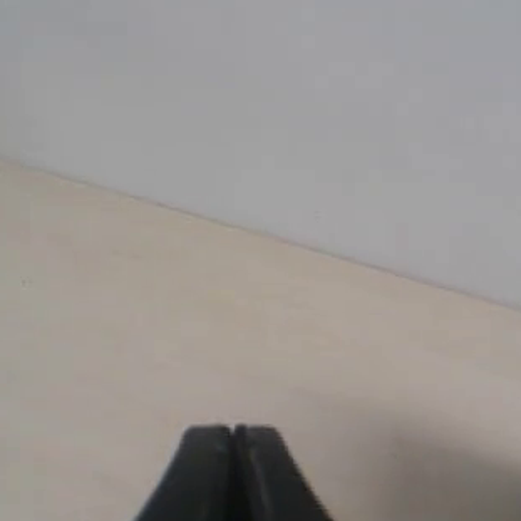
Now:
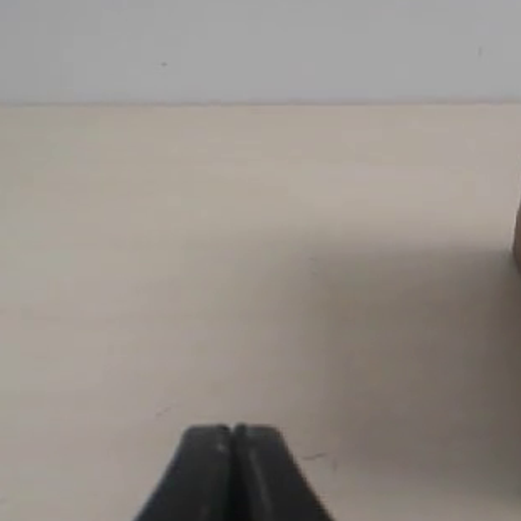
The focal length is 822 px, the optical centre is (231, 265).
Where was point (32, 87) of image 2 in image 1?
[204, 206]
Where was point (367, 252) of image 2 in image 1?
[444, 448]
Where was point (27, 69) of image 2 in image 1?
[205, 191]
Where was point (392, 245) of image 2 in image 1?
[467, 448]
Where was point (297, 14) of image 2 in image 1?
[441, 213]
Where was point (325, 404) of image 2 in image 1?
out of view
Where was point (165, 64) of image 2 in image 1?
[317, 219]
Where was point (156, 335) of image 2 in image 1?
hidden
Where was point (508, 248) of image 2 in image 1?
out of view
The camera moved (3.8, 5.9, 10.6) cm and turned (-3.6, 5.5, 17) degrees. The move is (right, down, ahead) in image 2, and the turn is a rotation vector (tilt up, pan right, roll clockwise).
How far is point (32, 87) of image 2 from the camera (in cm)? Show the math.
In image 1: (204, 206)
Lens distortion: small
Without the rotation = (204, 206) rotated by (3.6, -5.5, -17) degrees = (101, 176)
Disparity in y = 176 − 87 = 89 px
Pixels from centre = 176 − 265 = -89 px
Depth = (focal length × move down − pixels from centre × move ahead) / disparity = (822 × 5.9 − (-89) × 10.6) / 89 = (4849.8 − (-943.4)) / 89 = 5793.2 / 89 = 65.1 cm
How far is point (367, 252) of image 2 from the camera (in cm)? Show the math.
In image 1: (444, 448)
Lens distortion: small
Without the rotation = (444, 448) rotated by (3.6, -5.5, -17) degrees = (396, 335)
Disparity in y = 335 − 252 = 83 px
Pixels from centre = 335 − 265 = 70 px
Depth = (focal length × move down − pixels from centre × move ahead) / disparity = (822 × 5.9 − 70 × 10.6) / 83 = (4849.8 − 742) / 83 = 4107.8 / 83 = 49.5 cm
